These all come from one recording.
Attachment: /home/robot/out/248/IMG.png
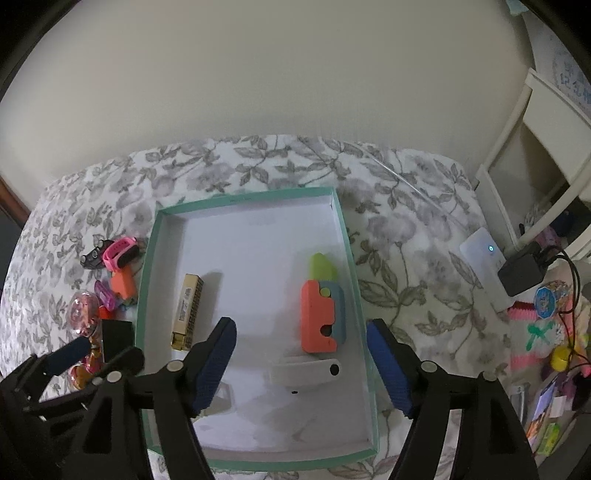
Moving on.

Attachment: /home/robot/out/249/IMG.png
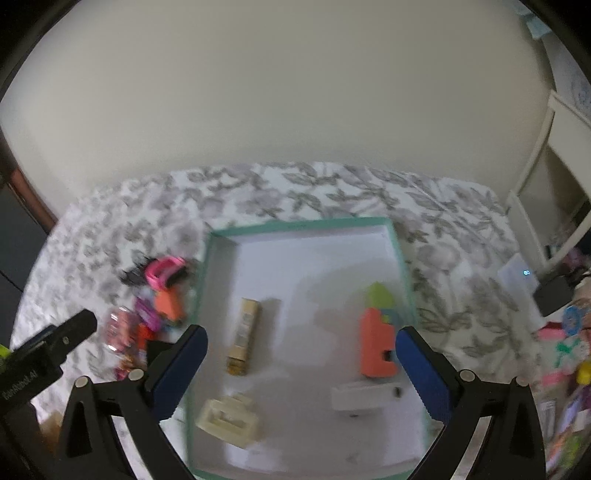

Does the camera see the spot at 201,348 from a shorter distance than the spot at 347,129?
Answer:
Yes
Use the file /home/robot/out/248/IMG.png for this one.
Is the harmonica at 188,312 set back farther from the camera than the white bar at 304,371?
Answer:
Yes
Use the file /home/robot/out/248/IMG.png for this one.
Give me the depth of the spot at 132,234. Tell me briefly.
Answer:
Close to 27 centimetres.
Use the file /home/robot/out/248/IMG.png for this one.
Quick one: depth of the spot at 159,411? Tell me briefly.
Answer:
Somewhere near 5 centimetres.
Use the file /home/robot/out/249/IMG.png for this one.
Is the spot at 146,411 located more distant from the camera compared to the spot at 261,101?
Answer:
No
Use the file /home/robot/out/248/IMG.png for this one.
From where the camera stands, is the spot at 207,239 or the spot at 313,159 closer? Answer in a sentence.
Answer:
The closer one is the spot at 207,239.
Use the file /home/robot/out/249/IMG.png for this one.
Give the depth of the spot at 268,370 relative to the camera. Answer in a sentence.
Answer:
It's 21 centimetres away.
